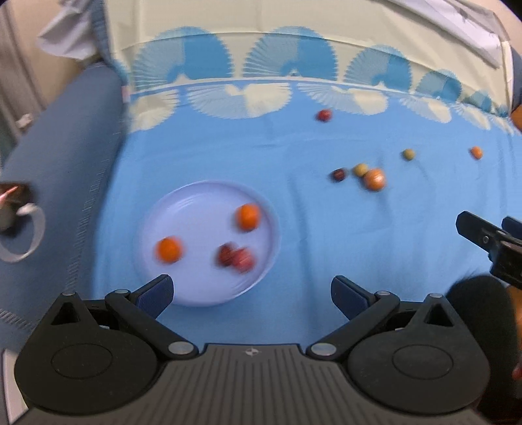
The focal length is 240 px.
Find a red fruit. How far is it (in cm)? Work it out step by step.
Pixel: (243, 262)
Edges: (236, 250), (250, 270)
Span in pixels = sqrt((250 - 236)^2 + (270 - 250)^2) = 24 px
Real span: about 3.1 cm
Depth = focal length * real span / span in pixels = 240 * 3.1 / 24 = 31.0 cm
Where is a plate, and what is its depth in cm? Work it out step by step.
Pixel: (198, 213)
Edges: (141, 263), (277, 221)
Span in pixels = sqrt((277 - 141)^2 + (263 - 221)^2) = 142 px
Real span: about 19.8 cm
Depth = focal length * real span / span in pixels = 240 * 19.8 / 142 = 33.5 cm
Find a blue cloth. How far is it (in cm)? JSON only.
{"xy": [395, 239], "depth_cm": 33.9}
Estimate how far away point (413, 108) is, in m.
0.573
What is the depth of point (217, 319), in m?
0.282
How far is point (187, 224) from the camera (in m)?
0.357
